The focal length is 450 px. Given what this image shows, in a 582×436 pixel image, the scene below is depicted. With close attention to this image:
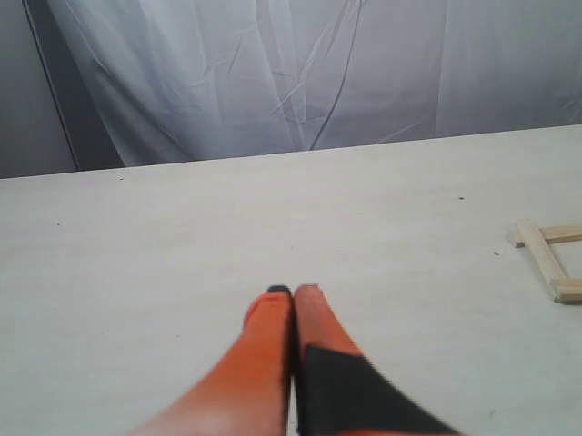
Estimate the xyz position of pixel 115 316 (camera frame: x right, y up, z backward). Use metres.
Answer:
(-0.153, -0.105, -0.399)

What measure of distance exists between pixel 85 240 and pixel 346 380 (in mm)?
504

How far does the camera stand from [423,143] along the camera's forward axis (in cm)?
69.2

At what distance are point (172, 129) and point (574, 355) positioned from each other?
2.481 ft

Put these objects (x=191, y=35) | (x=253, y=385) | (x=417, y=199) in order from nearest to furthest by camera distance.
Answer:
(x=253, y=385), (x=417, y=199), (x=191, y=35)

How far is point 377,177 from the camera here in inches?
23.74

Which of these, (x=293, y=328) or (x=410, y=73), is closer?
(x=293, y=328)

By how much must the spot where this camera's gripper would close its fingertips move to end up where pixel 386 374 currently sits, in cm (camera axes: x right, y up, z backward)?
(6.9, -9.6, -20.5)

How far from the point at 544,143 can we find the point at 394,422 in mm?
708

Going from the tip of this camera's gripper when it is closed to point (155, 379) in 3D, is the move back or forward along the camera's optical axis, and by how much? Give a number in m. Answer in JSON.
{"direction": "forward", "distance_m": 0.217}

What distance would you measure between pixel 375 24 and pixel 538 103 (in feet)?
1.113

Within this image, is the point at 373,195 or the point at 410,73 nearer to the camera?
the point at 373,195

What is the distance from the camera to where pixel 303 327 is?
0.093 meters

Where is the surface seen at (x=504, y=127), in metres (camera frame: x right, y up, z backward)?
(0.403, 0.132, -0.846)

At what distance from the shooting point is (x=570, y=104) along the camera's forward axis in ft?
2.689

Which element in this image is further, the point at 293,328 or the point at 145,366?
the point at 145,366

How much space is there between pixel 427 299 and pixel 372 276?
0.054 meters

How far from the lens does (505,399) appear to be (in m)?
0.302

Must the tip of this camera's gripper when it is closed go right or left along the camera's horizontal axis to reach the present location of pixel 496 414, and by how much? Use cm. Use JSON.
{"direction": "right", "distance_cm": 13.2}

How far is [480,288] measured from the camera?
1.302 feet

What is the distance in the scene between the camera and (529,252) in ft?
1.430

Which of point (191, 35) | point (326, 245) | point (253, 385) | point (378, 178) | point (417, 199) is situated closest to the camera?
point (253, 385)

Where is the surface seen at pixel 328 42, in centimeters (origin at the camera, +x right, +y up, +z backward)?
(6.7, 26.4, -76.3)

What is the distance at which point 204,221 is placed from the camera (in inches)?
20.99

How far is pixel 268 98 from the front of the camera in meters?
0.819

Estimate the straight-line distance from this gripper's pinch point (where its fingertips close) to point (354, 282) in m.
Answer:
0.305

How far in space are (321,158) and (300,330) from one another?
0.588 m
